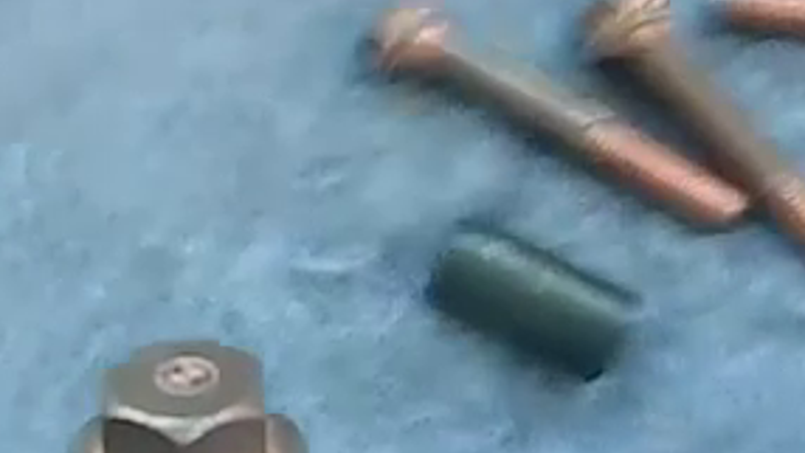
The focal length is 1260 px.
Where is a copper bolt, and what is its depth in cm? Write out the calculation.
Location: (417, 40)
Edge pixels: (379, 25), (746, 209)
Apparent span = sqrt((746 - 379)**2 + (209 - 25)**2) = 411 px
Physical span ~ 7.4 cm
Depth = focal length * physical span / apparent span = 1260 * 7.4 / 411 = 22.7 cm
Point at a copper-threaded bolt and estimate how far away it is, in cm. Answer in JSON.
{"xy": [629, 23], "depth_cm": 22.7}
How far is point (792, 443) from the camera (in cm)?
22.7
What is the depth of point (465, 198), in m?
0.241
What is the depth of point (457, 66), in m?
0.234
